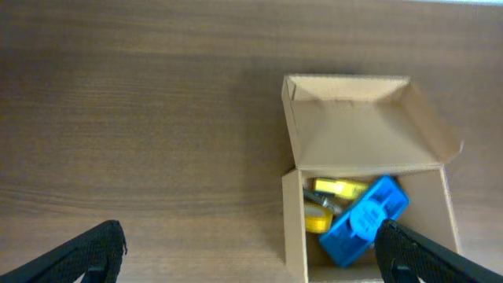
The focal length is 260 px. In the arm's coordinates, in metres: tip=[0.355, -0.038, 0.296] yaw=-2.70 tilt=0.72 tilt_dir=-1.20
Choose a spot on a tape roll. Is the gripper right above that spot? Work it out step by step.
Tape roll: at (318, 216)
Spot straight below the gripper: (238, 215)
Offset right in the picture ≈ 0.111 m
Offset up in the picture ≈ -0.001 m
Picture right, in the arm's axes = (cos(yaw), sin(yaw)) = (cos(-2.70), sin(-2.70)) = (-0.904, -0.427)
Picture up, in the arm's axes = (-sin(yaw), cos(yaw)) = (0.427, -0.904)
Move = offset right × picture right + offset up × picture up = 0.111 × (-0.904, -0.427) + (-0.001) × (0.427, -0.904) = (-0.101, -0.046) m
Goal = tip + move = (0.355, -0.038) + (-0.101, -0.046) = (0.254, -0.084) m
Length of the move = √((-0.101)² + (-0.046)²) = 0.111 m
Lined up (within 0.02 m)? 0.111 ≥ 0.02, so no
